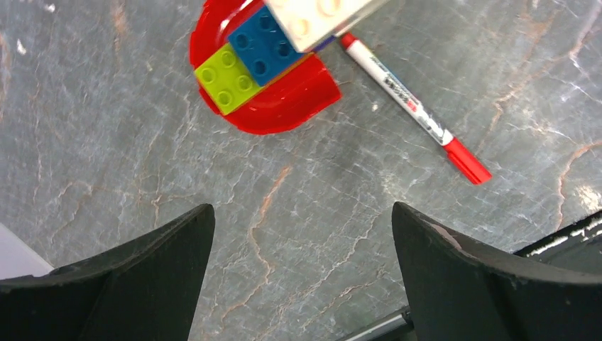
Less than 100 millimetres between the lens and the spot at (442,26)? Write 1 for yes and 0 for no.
0
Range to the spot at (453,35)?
about 19.5 centimetres
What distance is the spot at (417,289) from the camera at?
about 11.5 centimetres
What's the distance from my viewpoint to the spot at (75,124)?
about 26.6 centimetres
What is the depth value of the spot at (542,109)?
about 20.2 centimetres
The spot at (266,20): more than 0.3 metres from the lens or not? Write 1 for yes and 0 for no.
0
